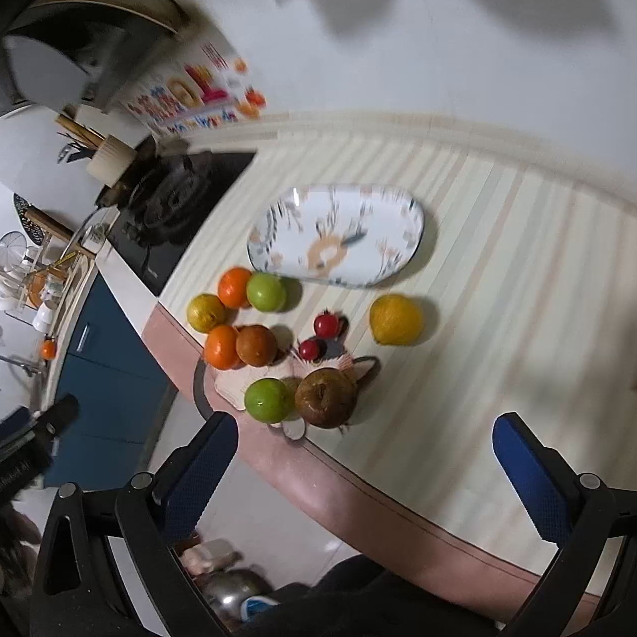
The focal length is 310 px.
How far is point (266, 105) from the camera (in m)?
0.529
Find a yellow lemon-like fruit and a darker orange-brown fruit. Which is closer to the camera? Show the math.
Yellow lemon-like fruit: pixel (395, 319), depth ≈ 32.1 cm
Darker orange-brown fruit: pixel (256, 344), depth ≈ 37.3 cm
Comparison: 32.1 < 37.3
Closer: yellow lemon-like fruit
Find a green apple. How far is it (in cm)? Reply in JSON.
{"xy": [267, 400], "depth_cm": 34.4}
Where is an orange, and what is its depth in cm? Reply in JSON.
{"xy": [222, 346], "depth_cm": 39.2}
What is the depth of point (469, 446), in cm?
30.0
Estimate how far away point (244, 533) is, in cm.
111.2
